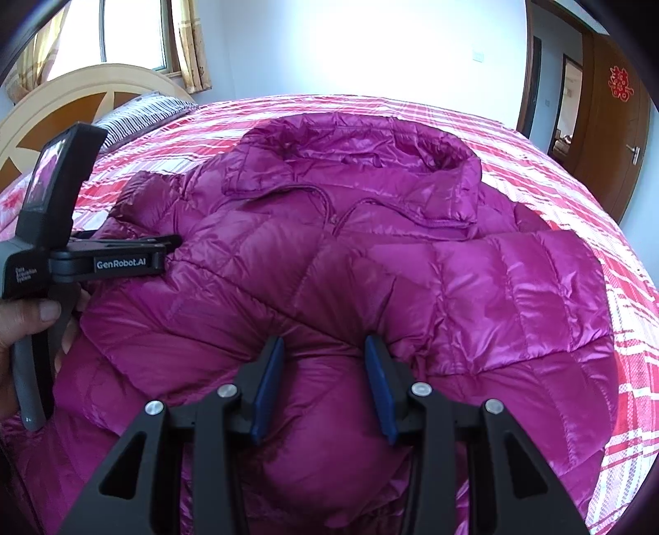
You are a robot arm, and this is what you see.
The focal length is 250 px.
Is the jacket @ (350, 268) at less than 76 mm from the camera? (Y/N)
N.

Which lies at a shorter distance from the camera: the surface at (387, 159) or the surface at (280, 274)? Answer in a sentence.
The surface at (280, 274) sits closer.

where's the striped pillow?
it's on the bed, next to the headboard.

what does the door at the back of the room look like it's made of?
brown wood

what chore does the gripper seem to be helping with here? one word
folding

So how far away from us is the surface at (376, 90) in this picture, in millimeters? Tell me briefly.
Around 1518 mm.

